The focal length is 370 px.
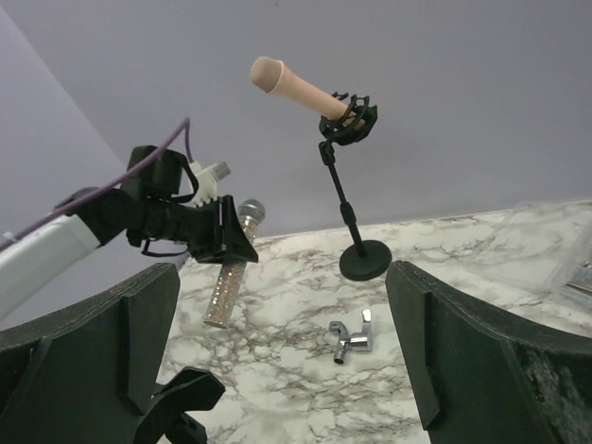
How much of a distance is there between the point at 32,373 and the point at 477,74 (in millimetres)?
703

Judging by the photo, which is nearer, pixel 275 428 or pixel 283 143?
pixel 275 428

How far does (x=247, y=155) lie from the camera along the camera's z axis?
859 millimetres

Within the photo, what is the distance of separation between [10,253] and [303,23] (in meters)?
0.555

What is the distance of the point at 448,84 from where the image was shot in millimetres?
636

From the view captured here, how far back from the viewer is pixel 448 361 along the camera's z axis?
92 millimetres

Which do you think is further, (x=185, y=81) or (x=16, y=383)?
(x=185, y=81)

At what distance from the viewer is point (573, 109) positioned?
1.974ft

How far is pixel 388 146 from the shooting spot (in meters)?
0.742

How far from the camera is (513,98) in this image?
2.028ft

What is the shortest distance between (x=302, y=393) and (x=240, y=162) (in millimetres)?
523

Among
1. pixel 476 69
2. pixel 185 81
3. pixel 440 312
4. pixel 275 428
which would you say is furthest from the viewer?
pixel 185 81

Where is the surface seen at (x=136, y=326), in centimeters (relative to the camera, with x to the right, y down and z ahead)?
(-4.8, 3.1, 11.0)

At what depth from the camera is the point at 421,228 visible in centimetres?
79.3

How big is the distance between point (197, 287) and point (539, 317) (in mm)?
735

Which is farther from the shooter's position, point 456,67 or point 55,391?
point 456,67

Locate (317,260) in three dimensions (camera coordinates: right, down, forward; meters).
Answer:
(0.048, 0.087, 0.846)

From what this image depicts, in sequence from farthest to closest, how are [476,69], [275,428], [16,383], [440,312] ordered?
[476,69]
[275,428]
[440,312]
[16,383]

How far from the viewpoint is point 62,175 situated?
2.759 feet

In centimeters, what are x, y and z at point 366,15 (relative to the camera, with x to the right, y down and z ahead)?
(11.6, -34.0, 60.6)

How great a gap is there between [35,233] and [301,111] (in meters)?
0.512

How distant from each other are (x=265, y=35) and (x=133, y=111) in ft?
1.274

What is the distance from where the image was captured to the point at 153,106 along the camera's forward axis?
0.847 meters
